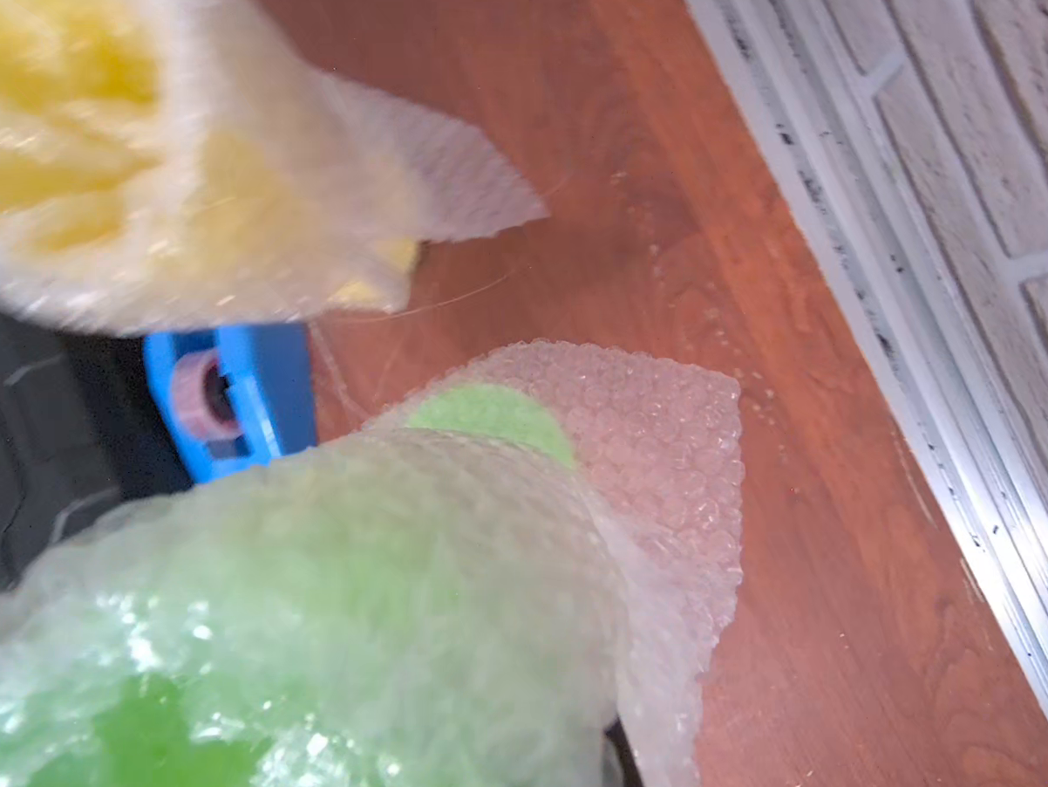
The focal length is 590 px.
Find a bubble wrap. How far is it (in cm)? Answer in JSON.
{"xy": [113, 233], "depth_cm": 15.6}
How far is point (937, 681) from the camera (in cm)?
31.6
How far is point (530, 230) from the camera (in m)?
0.315
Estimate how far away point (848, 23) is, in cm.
31.4
